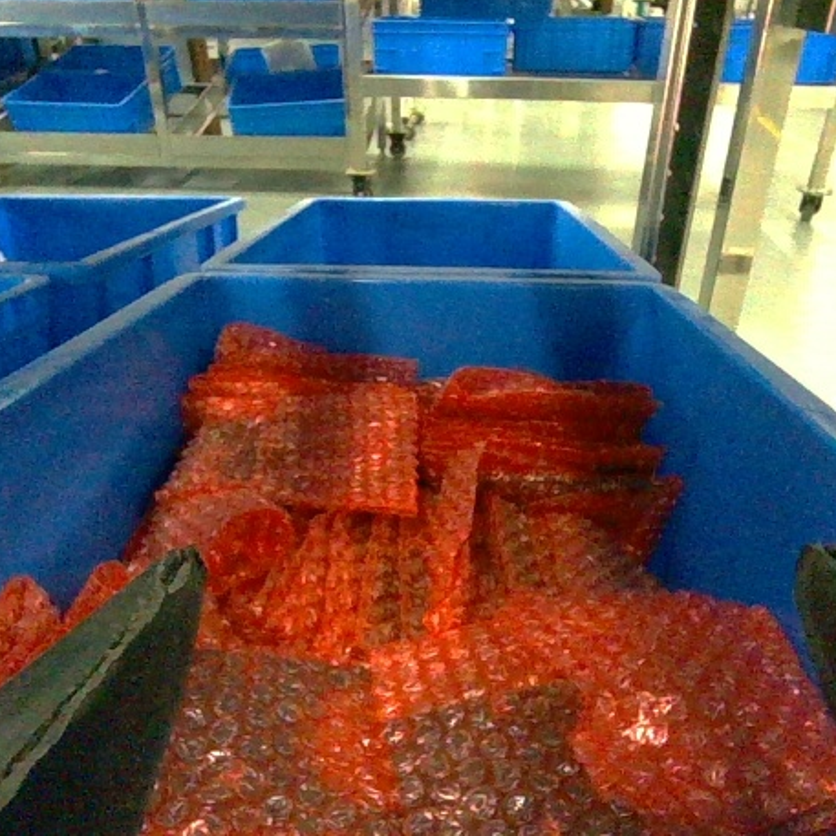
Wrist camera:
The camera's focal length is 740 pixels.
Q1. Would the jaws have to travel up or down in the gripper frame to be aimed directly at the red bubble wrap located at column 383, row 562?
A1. It's down.

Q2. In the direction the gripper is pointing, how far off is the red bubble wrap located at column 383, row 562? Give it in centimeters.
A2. Still 18.5cm.

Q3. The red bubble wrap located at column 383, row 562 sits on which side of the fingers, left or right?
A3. The red bubble wrap located at column 383, row 562? left.

